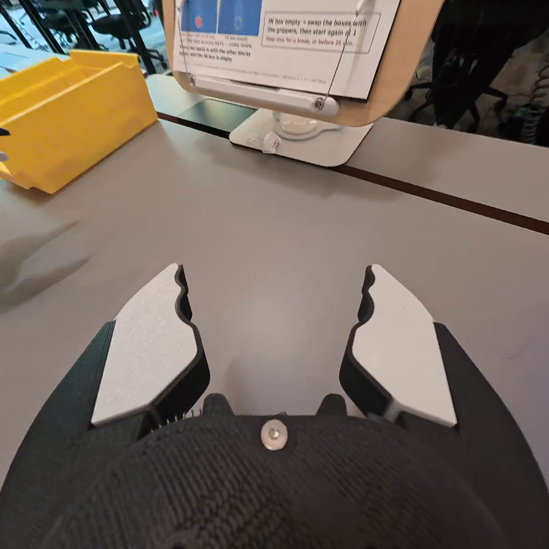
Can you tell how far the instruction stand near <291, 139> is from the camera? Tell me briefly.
Maybe 39.8 centimeters.

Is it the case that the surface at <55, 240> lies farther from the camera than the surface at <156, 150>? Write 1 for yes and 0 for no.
0

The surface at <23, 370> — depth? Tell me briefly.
Estimated at 23.1 centimeters.

